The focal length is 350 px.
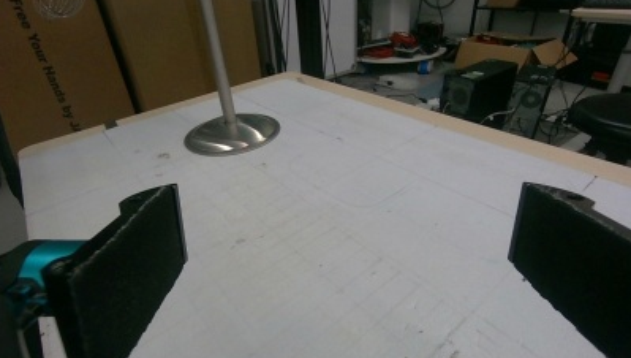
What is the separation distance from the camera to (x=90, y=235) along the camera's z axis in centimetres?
34.8

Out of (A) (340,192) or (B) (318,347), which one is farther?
(A) (340,192)

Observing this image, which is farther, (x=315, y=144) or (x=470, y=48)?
(x=470, y=48)

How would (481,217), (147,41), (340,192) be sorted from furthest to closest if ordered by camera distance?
(147,41) → (340,192) → (481,217)

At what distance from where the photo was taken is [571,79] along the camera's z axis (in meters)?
2.382

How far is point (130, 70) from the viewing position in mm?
1470

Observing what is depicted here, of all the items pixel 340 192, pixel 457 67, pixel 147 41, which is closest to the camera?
pixel 340 192

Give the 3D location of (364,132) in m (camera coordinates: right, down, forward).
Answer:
(0.072, -0.068, 0.506)

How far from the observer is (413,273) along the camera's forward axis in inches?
10.97

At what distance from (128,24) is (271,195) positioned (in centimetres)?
139.0

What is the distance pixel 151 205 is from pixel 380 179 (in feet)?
1.115

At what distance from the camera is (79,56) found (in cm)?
144.0

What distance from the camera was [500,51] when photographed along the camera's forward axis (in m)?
2.340

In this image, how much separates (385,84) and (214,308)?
8.522 ft

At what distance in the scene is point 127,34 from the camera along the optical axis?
1.398 m

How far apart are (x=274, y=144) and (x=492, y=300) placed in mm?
336

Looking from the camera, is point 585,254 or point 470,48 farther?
point 470,48

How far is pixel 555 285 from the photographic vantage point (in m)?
0.074

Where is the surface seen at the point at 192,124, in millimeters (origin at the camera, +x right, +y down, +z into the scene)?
(-209, -92, 578)

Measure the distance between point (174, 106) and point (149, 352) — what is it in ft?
1.710

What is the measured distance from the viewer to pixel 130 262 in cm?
6.9

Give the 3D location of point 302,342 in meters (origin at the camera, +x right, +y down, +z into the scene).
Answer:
(-0.009, 0.112, 0.234)

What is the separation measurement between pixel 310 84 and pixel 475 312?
1.865 feet
